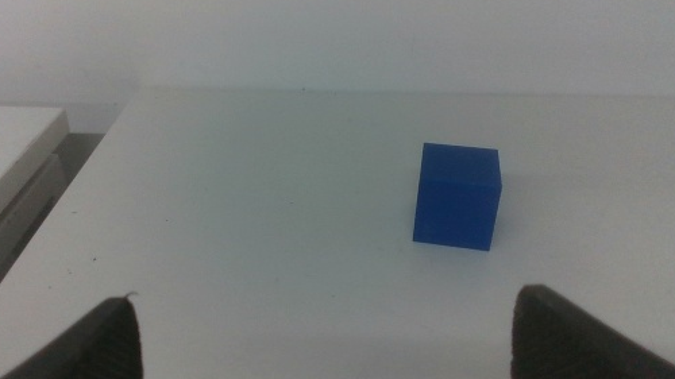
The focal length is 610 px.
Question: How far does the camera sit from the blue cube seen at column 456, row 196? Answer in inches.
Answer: 15.3 inches

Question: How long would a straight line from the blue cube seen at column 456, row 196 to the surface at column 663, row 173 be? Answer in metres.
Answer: 0.215 metres

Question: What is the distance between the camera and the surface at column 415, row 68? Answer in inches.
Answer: 24.0 inches

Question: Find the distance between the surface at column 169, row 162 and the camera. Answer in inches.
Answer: 19.6 inches

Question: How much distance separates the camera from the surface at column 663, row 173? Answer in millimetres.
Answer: 500 millimetres

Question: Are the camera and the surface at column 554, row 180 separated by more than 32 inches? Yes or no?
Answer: no

